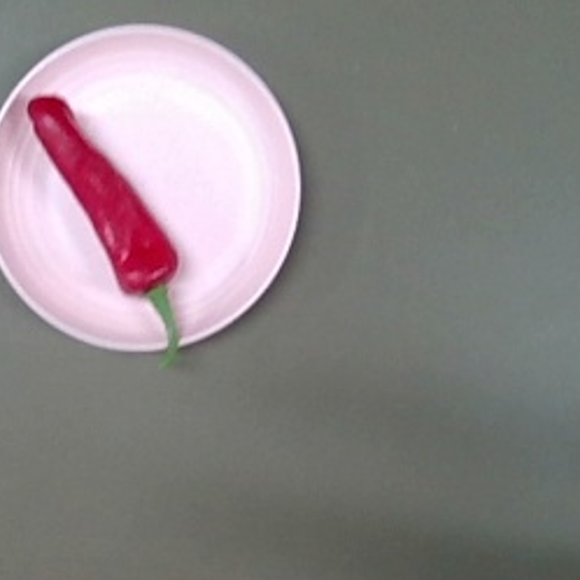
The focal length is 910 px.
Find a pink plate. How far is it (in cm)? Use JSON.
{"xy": [229, 138], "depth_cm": 57.3}
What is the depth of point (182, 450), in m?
0.603
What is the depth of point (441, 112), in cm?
57.4
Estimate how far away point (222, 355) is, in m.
0.596
